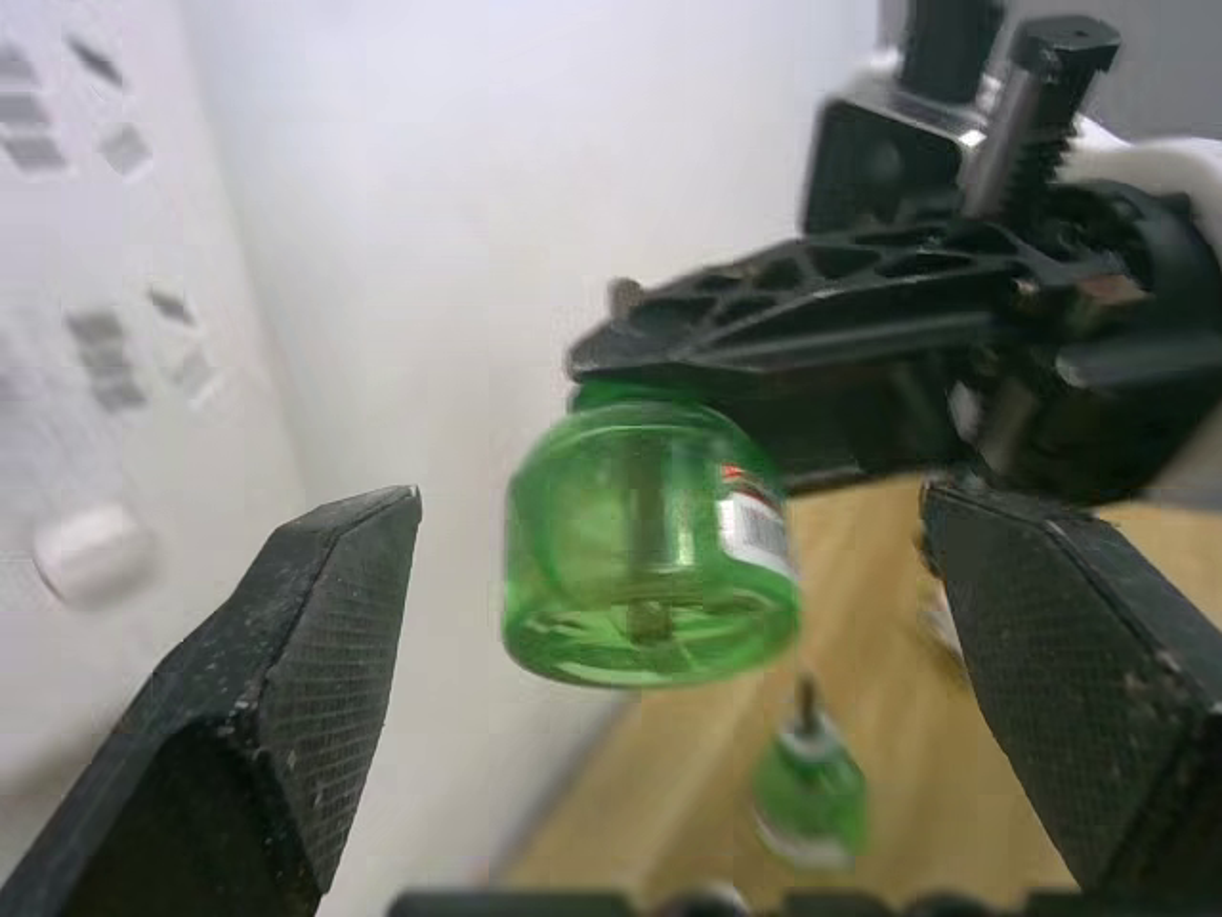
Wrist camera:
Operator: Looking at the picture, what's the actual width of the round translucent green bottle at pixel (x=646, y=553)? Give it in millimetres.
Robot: 38
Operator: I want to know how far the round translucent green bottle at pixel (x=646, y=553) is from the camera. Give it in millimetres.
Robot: 95
